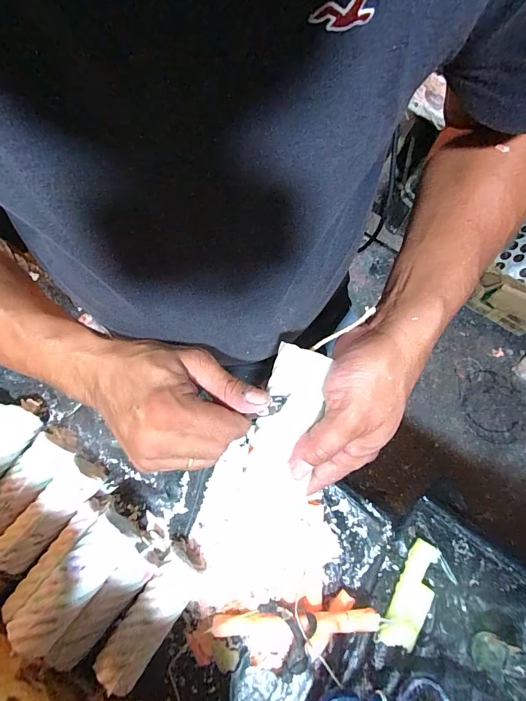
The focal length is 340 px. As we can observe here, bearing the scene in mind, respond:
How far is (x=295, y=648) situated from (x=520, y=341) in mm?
1382

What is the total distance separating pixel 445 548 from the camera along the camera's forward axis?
1.515 feet

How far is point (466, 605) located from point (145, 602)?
400mm

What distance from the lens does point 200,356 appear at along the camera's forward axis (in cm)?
25.1

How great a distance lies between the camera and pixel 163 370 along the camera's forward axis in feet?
0.75

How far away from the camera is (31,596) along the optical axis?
38.1cm

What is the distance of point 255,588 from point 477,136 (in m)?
0.52

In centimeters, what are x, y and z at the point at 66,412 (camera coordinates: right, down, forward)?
(-29.2, 9.1, 51.0)

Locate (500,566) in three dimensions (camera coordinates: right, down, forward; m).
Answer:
(0.316, 0.287, 0.458)

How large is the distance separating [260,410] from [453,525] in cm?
40.0

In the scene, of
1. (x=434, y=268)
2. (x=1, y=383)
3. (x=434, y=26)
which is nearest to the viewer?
(x=434, y=26)

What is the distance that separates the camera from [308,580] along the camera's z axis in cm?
43.8

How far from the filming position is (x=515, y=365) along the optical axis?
1.32 m

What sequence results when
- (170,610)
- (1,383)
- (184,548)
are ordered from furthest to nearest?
(1,383) → (184,548) → (170,610)

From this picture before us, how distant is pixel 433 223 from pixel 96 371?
280 millimetres

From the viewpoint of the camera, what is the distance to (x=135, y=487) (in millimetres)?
480

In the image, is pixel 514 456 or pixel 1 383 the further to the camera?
pixel 514 456

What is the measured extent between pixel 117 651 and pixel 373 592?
31.2cm

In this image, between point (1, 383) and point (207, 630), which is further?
point (1, 383)

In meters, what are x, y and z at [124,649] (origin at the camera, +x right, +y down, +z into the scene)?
(-0.153, 0.332, 0.382)

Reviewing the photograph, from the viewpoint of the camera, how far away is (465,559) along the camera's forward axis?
0.46 m

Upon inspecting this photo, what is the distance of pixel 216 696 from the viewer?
1.315 ft

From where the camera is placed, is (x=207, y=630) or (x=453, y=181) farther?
(x=207, y=630)
